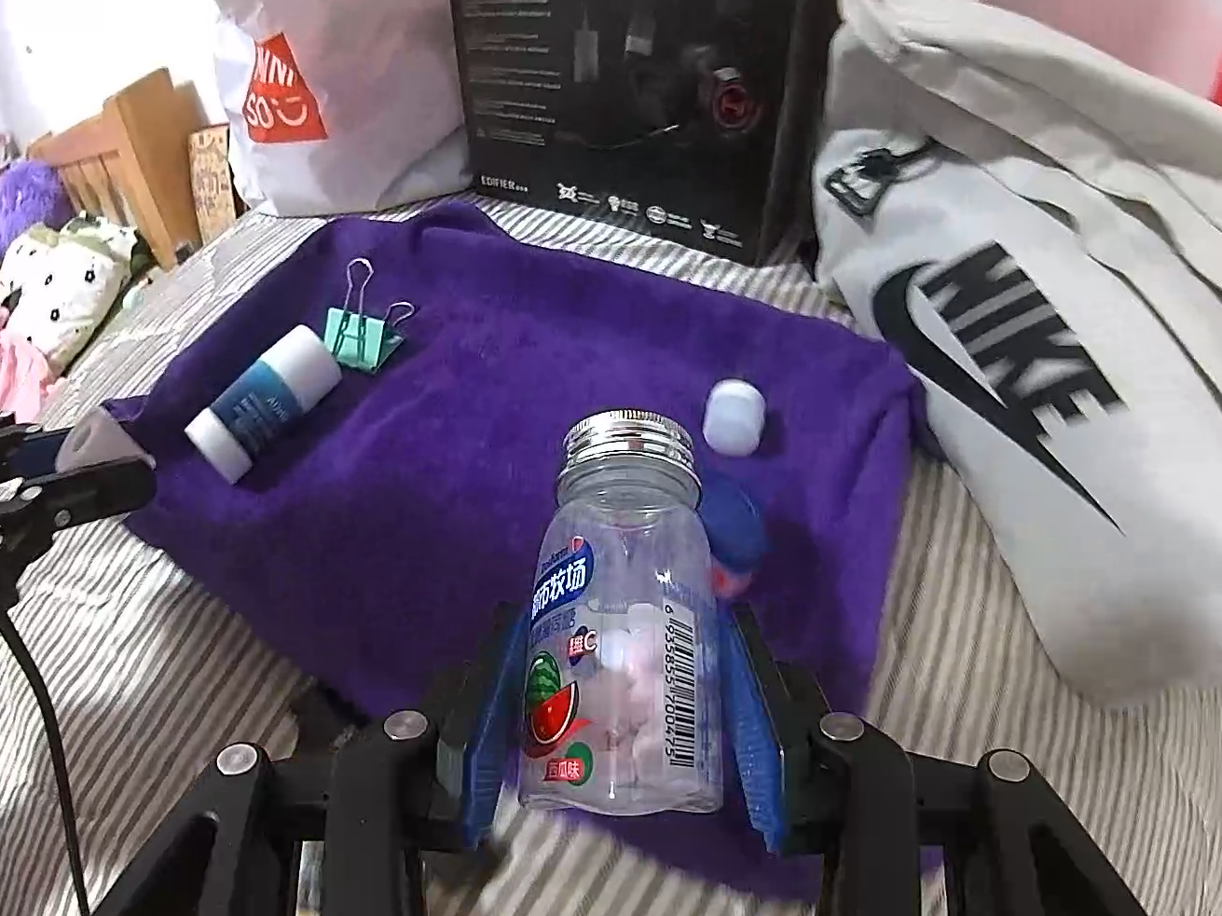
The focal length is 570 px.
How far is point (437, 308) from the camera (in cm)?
28.5
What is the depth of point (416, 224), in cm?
27.8
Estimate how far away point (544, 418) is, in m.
0.243
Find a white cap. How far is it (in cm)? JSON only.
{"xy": [734, 406], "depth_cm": 22.1}
